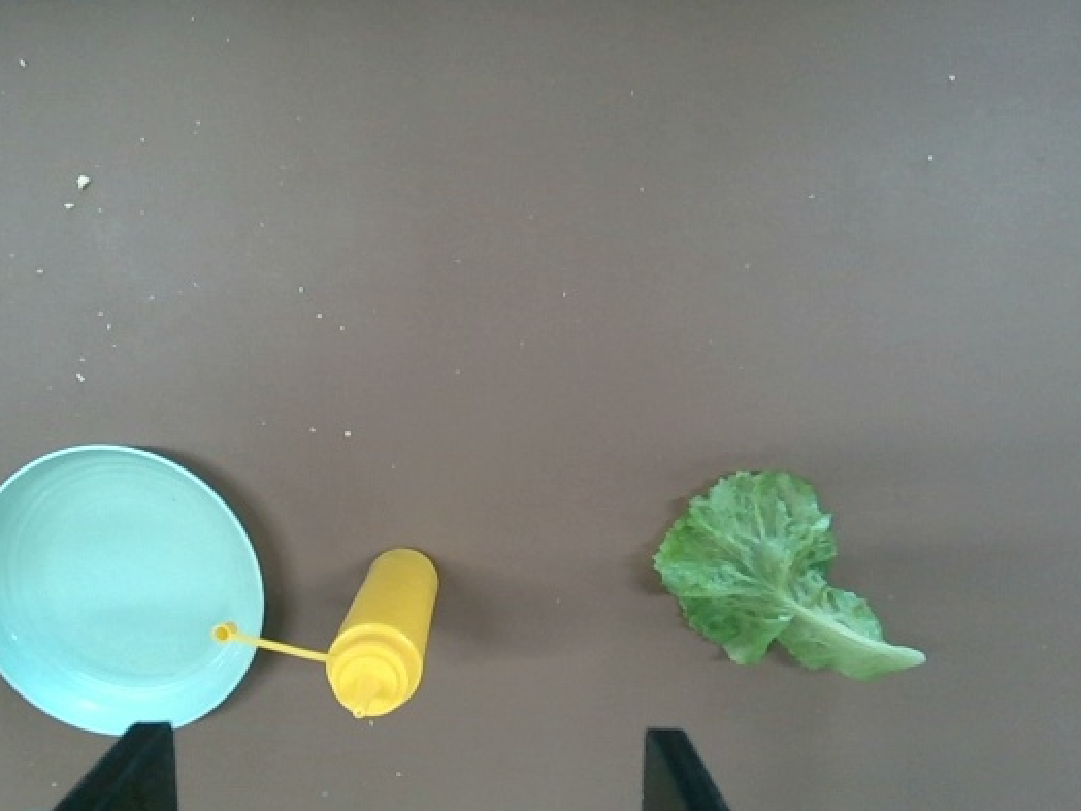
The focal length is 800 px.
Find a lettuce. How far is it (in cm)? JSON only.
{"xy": [745, 556], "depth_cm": 50.4}
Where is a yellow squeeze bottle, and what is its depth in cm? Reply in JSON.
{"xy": [374, 659], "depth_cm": 38.2}
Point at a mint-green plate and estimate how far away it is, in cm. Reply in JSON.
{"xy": [108, 560], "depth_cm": 53.6}
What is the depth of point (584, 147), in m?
0.48
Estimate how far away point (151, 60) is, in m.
0.49
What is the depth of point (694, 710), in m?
0.54
